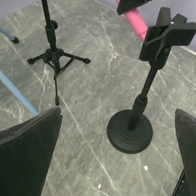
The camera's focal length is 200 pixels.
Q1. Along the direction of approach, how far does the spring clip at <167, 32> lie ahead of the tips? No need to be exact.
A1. 10 cm

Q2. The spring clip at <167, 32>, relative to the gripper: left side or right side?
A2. Right

